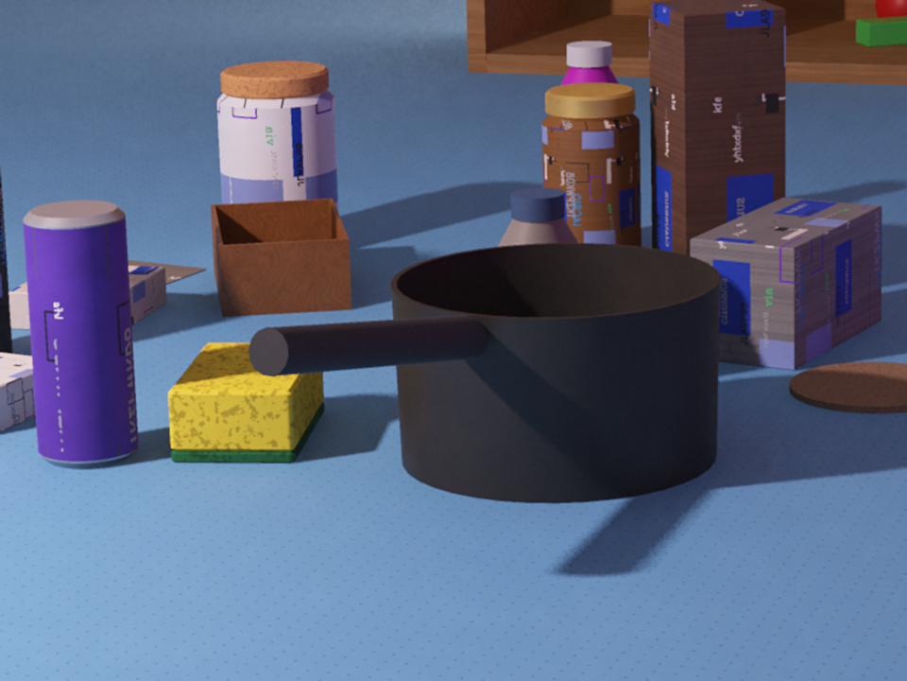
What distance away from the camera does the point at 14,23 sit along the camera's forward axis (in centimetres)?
316.8

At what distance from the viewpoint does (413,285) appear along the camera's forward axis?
5.188 ft

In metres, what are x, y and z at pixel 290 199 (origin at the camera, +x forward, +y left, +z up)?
(2.019, 0.110, 0.095)

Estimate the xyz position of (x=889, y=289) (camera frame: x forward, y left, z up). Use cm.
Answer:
(190.3, -27.7, 3.2)

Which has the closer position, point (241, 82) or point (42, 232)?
point (42, 232)

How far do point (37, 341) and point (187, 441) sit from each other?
0.094m

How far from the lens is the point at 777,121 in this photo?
72.51 inches

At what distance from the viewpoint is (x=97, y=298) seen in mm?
1548

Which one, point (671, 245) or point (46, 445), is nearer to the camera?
point (46, 445)

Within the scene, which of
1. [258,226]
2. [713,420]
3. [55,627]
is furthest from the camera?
[258,226]

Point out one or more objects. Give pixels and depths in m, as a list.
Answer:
- can (81, 333): 1.549 m
- box (795, 279): 1.707 m

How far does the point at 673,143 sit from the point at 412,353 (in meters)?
0.476

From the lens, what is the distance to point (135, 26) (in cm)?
312.3

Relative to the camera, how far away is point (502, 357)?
4.835ft

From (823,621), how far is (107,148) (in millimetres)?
1260

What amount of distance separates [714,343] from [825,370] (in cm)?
19.3

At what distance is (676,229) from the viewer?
1.859 m

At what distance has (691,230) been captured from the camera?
184.3 cm
